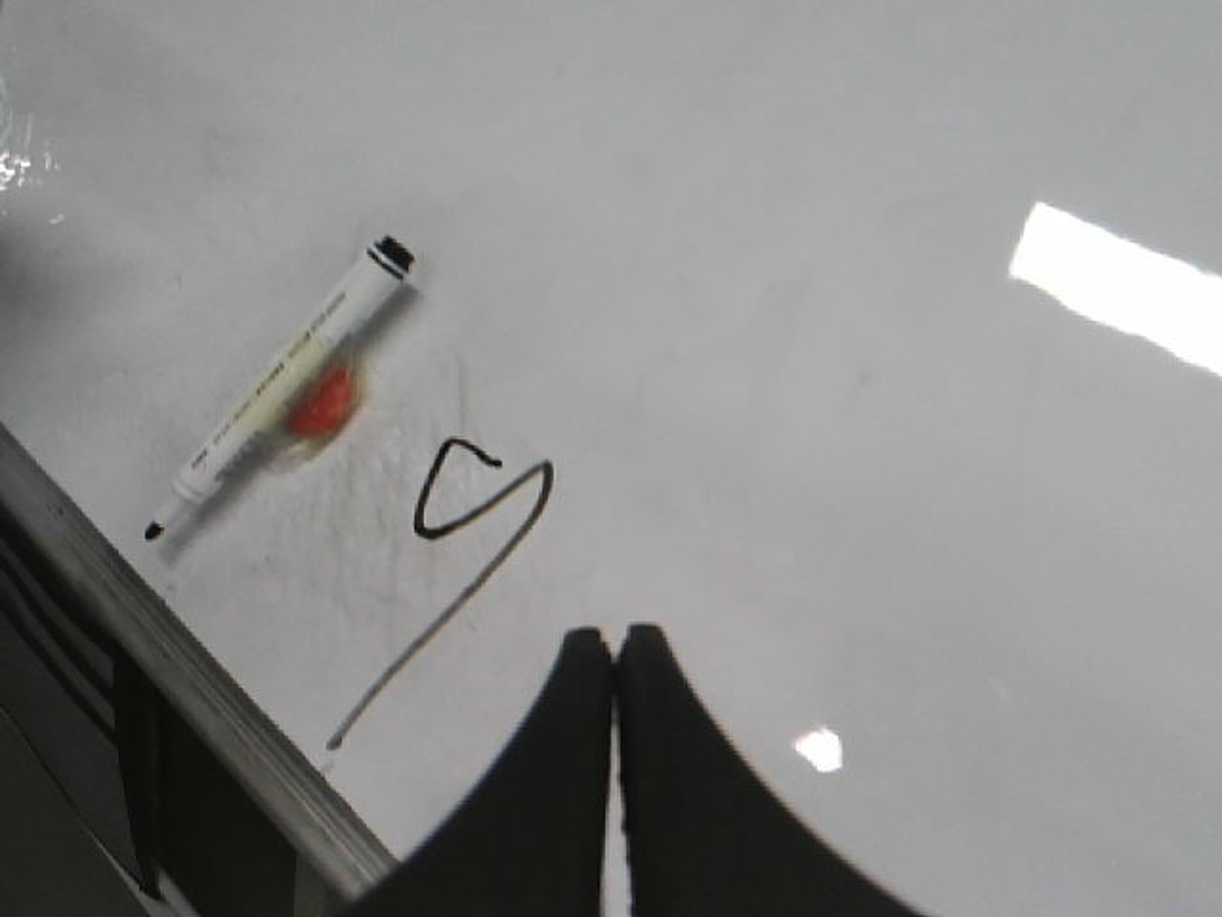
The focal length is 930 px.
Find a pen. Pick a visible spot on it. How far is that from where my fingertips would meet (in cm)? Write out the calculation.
Where the fingertips would meet: at (623, 692), depth ≈ 11.7 cm
Pen: at (371, 281), depth ≈ 33.9 cm
Forward = object depth - fingertip depth = 33.9 - 11.7 = 22.2 cm
Right of the fingertips ≈ -9.0 cm
Down from the fingertips ≈ -8.9 cm
Distance = sqrt(forward^2 + right^2 + down^2) = sqrt(22.2^2 + (-9.0)^2 + (-8.9)^2) = 25.6 cm
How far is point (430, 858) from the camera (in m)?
0.068
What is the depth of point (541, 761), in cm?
8.1
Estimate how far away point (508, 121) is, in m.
0.352
